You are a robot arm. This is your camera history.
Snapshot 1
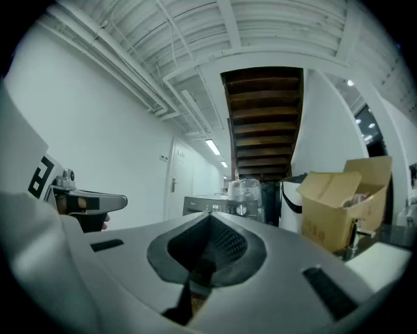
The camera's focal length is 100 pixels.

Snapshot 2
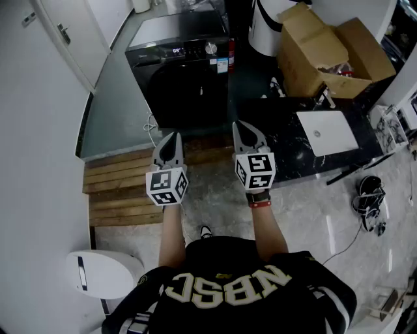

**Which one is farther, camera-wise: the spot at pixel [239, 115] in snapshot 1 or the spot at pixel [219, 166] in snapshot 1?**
the spot at pixel [219, 166] in snapshot 1

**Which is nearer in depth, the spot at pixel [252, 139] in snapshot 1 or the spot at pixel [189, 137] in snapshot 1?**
the spot at pixel [252, 139] in snapshot 1

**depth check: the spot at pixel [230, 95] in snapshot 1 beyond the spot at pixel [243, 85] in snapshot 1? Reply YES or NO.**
YES

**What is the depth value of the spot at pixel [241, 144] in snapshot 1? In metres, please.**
1.83 meters

